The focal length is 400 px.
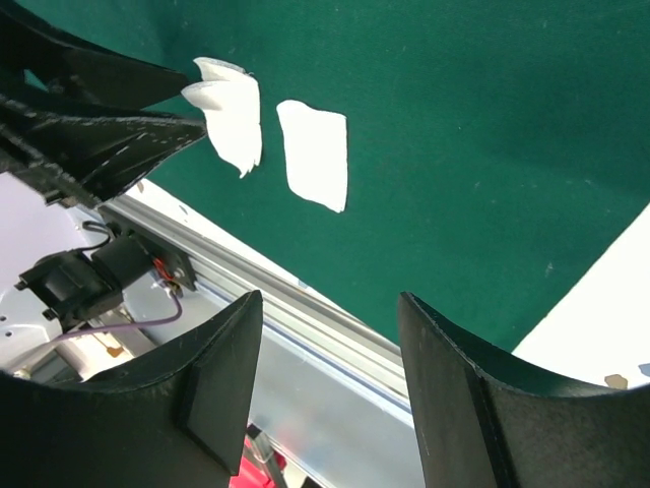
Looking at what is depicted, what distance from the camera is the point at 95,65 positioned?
24.1 cm

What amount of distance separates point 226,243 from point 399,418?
253mm

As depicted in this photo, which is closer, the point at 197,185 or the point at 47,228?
the point at 197,185

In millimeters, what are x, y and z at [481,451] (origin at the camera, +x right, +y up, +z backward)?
(25, -34, -66)

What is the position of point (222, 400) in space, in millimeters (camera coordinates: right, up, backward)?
(-26, -36, -95)

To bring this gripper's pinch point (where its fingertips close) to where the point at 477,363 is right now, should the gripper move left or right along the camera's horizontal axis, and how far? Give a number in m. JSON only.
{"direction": "right", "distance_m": 0.031}

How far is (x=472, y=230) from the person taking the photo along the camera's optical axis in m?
0.215

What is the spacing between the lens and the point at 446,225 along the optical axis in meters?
0.224

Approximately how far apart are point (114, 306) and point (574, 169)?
0.535m

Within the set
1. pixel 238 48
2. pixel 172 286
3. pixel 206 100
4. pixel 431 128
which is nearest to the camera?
pixel 431 128

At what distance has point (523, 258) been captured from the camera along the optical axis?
0.678ft

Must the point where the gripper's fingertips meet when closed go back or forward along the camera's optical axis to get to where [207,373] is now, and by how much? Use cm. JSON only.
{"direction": "back", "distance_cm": 6.5}

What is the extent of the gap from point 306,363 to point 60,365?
3.113m

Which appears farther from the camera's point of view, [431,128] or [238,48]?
[238,48]

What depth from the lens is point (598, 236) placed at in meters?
0.176

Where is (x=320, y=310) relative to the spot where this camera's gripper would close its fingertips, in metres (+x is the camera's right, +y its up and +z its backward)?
(-0.011, -0.039, -0.232)

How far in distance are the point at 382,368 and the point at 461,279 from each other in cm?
16.6

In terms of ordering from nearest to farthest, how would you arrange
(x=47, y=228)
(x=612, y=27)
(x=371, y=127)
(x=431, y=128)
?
(x=612, y=27), (x=431, y=128), (x=371, y=127), (x=47, y=228)

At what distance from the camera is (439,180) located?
0.687 ft

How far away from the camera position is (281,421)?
2.296 feet

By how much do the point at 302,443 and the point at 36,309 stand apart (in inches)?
18.72

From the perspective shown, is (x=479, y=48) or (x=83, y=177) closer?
(x=479, y=48)

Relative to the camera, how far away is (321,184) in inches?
10.50

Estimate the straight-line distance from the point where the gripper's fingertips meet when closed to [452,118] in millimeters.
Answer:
104

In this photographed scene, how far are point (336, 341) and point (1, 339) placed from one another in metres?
0.351

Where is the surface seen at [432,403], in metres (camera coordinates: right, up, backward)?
(0.025, -0.038, -0.099)

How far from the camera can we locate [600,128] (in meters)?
0.151
